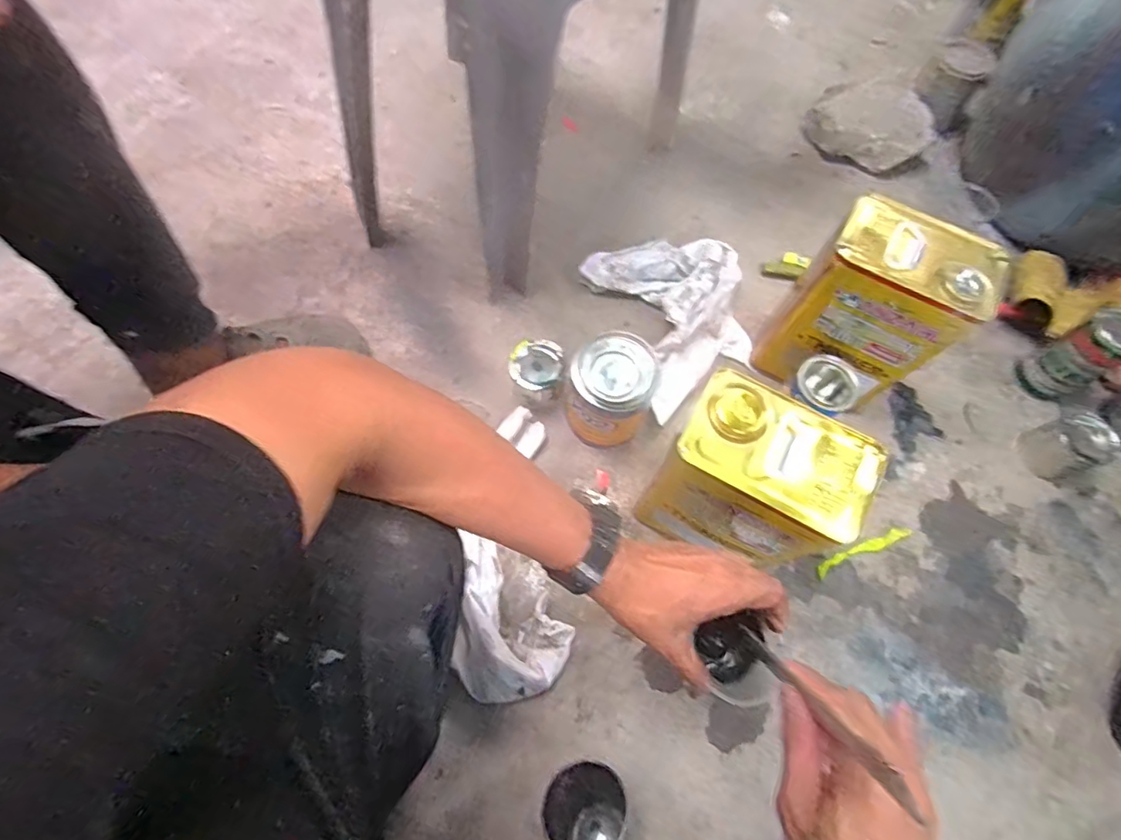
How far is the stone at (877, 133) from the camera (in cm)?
91.3
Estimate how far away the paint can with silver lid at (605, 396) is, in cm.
69.9
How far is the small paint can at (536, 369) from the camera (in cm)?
73.8
